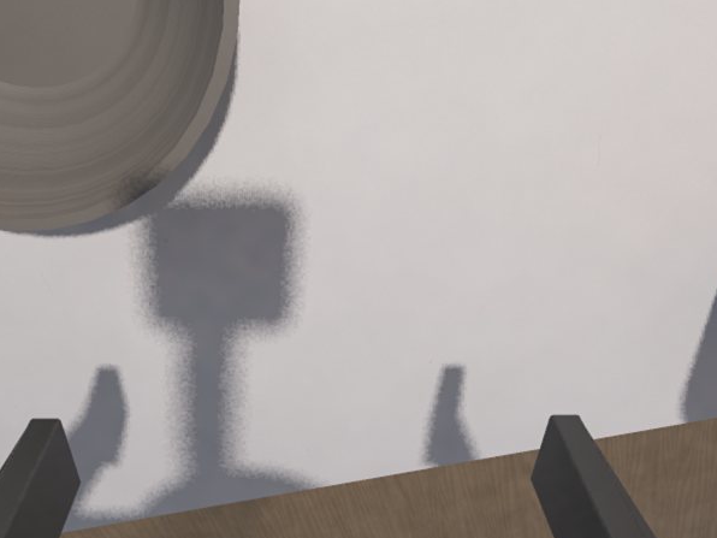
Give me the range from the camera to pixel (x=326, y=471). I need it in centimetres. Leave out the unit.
22.5

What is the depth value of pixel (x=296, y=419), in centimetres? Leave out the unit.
20.9

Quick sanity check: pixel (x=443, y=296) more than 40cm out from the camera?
No.

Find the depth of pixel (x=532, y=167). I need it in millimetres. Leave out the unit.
164

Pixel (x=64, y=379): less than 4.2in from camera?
No.

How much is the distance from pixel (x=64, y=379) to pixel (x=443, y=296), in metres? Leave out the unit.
0.133

